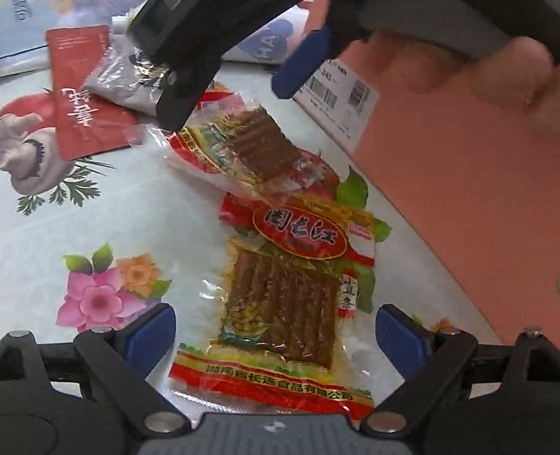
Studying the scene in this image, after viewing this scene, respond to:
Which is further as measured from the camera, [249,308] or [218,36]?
[249,308]

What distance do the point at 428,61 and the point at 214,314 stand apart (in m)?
0.141

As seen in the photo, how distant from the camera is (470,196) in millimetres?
202

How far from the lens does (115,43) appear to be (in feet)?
0.826

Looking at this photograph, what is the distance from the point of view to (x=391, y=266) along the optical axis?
0.222 metres

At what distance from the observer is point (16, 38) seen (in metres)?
0.224

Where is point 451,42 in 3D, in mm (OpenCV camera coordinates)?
(59, -63, 108)

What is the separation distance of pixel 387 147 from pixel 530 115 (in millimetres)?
142

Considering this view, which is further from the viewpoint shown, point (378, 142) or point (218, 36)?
point (378, 142)

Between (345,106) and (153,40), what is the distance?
0.186m

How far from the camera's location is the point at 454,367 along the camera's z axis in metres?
0.076

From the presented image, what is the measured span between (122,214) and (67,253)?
0.126 ft

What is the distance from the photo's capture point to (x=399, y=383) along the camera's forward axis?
17.3 cm

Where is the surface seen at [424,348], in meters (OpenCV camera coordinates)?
(0.040, 0.034, 0.095)

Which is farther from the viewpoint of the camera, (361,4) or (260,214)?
(260,214)

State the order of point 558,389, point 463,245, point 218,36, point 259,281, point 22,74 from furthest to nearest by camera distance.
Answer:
point 22,74 → point 463,245 → point 259,281 → point 218,36 → point 558,389

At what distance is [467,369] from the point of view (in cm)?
8.1

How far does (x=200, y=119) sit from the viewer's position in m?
0.234

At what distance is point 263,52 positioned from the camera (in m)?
0.309

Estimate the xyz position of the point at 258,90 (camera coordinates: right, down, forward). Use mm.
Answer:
(-18, -116, 305)

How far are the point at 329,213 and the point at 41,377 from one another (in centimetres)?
19.3

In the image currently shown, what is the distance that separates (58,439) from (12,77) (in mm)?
302

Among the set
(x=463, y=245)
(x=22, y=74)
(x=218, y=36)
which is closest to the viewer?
(x=218, y=36)
